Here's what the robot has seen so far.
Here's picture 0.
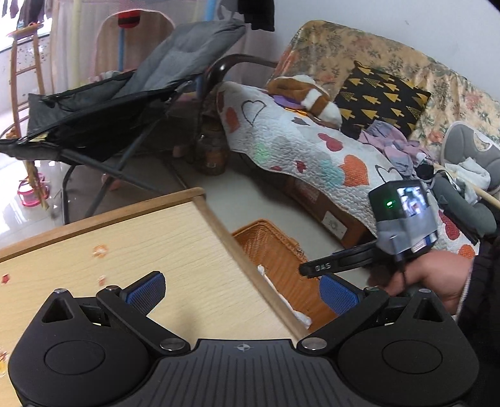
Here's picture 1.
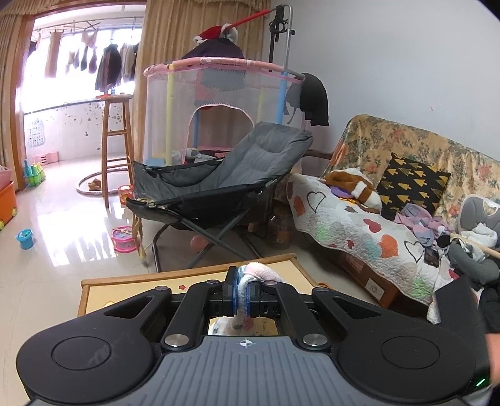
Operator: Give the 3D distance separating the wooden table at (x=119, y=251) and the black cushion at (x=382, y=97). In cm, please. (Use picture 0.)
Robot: 119.9
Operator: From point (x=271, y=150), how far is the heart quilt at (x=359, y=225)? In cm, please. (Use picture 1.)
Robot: 61.7
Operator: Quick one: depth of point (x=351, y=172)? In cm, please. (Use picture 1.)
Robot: 142.9
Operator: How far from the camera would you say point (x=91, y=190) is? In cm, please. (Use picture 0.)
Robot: 103.7
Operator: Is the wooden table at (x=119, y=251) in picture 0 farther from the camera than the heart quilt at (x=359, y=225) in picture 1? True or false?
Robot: False.
